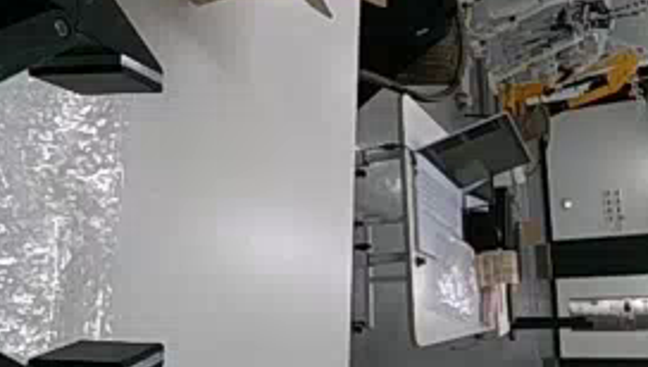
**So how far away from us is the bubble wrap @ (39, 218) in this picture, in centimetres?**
Approximately 31.6 centimetres.

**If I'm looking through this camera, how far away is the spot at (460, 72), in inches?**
Approximately 63.2 inches.

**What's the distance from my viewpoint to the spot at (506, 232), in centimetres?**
Approximately 157.7 centimetres.

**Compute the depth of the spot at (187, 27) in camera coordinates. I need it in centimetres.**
Approximately 44.6 centimetres.

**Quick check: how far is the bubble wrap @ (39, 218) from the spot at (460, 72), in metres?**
Approximately 1.465 metres.

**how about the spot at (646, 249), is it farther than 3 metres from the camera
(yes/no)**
Yes.

